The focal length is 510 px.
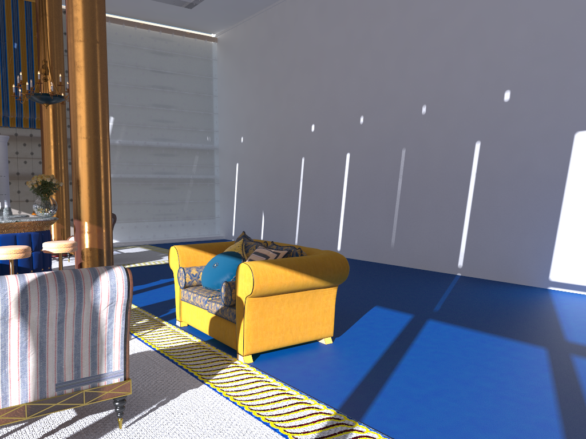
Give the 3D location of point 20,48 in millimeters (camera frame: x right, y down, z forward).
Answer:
(-6460, -4021, 11583)

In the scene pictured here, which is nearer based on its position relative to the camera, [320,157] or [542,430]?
[542,430]

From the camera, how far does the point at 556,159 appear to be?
6.93 metres

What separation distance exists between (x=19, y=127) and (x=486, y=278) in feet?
34.9

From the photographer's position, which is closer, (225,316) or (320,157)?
(225,316)

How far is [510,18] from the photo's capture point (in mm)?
7366

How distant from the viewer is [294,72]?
38.1ft

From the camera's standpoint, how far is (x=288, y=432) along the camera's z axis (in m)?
2.91

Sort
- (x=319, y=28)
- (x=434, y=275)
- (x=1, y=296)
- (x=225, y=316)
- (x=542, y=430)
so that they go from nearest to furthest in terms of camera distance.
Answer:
(x=1, y=296) → (x=542, y=430) → (x=225, y=316) → (x=434, y=275) → (x=319, y=28)

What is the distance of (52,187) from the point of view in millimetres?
6512

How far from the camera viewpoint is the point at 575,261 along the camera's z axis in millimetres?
6783

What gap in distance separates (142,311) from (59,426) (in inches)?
113

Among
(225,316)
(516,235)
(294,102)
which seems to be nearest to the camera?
(225,316)

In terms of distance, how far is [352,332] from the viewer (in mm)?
4975

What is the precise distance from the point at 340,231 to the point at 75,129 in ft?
18.3

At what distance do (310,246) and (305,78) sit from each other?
3737 millimetres

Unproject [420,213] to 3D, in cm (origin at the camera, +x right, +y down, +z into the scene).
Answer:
(203, -20, 887)

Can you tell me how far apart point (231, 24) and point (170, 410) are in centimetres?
1235

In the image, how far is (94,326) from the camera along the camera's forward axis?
2.73 meters

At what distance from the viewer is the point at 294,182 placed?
11.8 metres

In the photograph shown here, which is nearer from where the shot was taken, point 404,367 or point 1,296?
point 1,296

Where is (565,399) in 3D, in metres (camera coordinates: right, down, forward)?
(1.74, 1.16, 3.37)

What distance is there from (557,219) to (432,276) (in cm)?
206
